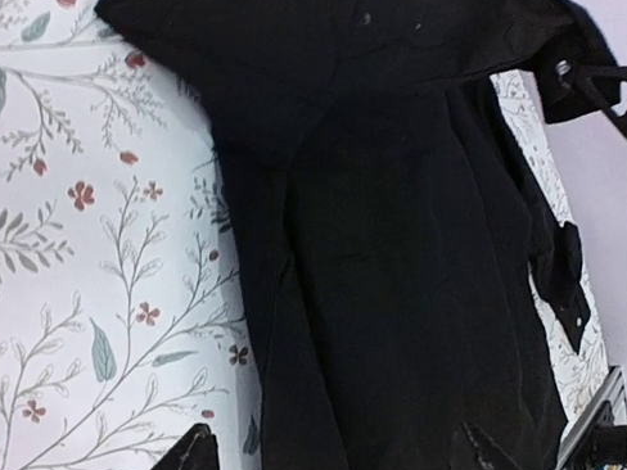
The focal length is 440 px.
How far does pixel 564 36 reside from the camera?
0.303 metres

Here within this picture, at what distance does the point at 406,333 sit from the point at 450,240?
113 mm

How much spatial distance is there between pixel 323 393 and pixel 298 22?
251mm

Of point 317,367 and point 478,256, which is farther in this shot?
point 478,256

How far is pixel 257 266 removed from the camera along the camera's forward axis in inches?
11.12

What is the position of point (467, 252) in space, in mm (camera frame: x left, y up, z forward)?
(-152, -18, 416)

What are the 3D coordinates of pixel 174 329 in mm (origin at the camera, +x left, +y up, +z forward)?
(82, -55, 245)

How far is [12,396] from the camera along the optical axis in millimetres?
180

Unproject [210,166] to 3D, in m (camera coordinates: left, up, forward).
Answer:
(0.070, 0.046, 0.287)

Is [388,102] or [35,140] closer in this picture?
[35,140]

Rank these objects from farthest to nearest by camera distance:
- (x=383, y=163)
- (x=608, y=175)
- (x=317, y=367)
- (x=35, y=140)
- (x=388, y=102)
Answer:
(x=608, y=175)
(x=388, y=102)
(x=383, y=163)
(x=317, y=367)
(x=35, y=140)

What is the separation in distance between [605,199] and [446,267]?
1.537 ft

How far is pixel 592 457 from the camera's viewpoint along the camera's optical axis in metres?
0.486

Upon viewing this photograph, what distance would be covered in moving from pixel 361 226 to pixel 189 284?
14.5 centimetres

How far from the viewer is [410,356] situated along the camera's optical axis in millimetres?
336

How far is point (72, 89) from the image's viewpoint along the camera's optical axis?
240mm

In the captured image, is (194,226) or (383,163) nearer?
(194,226)

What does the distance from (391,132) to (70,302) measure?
30.3 cm

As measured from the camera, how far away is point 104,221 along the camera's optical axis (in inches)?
9.30

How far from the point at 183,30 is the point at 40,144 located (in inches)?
4.77

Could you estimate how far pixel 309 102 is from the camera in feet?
0.993

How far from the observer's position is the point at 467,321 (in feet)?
1.287

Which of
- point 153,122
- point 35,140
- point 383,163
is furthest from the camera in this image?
point 383,163
